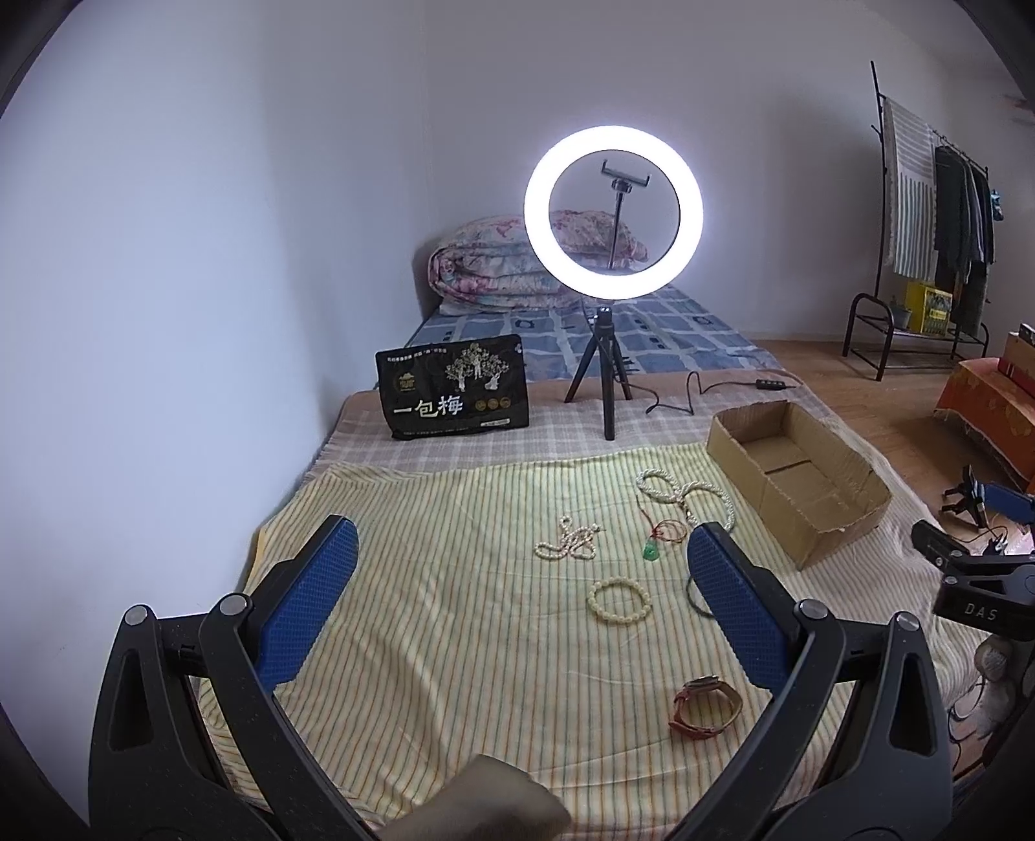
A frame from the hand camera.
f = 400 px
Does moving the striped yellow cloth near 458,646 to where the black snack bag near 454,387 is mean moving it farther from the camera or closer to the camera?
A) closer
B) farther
B
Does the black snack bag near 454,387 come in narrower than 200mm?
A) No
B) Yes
B
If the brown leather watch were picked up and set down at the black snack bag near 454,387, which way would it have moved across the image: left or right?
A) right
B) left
B
